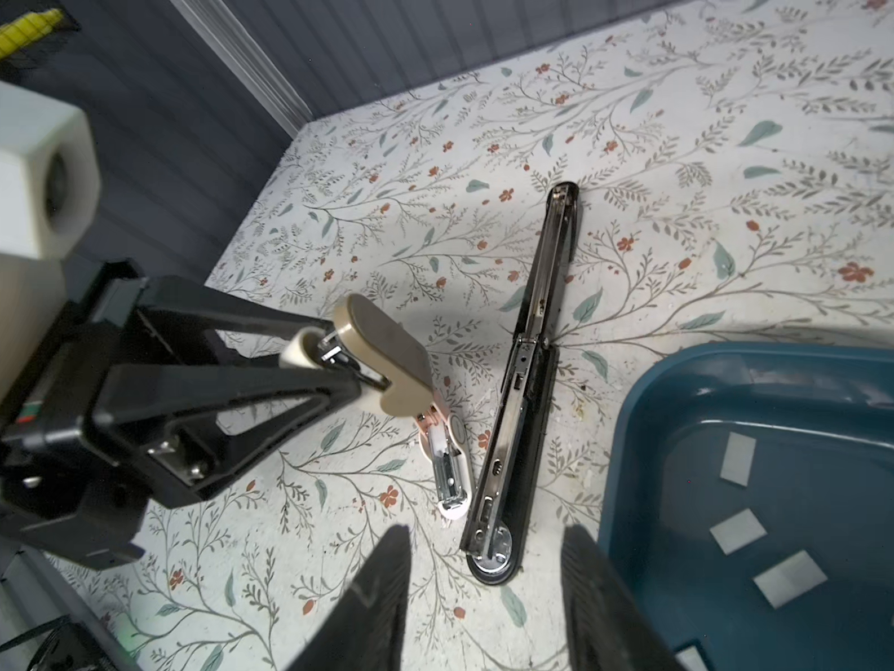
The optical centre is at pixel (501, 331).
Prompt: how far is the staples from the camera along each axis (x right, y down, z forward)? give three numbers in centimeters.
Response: (12.9, 9.6, 19.3)

